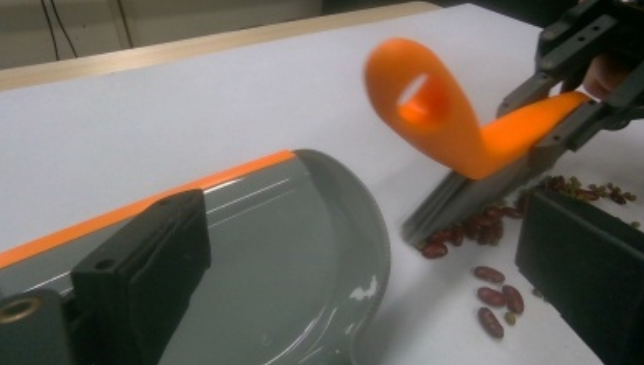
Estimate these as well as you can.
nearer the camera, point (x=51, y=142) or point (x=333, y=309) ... Point (x=333, y=309)
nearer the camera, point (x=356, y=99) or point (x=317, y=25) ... Point (x=356, y=99)
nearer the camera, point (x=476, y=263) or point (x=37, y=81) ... Point (x=476, y=263)
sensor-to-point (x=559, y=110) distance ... 18.4 cm
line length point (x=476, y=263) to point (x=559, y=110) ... 9.4 cm
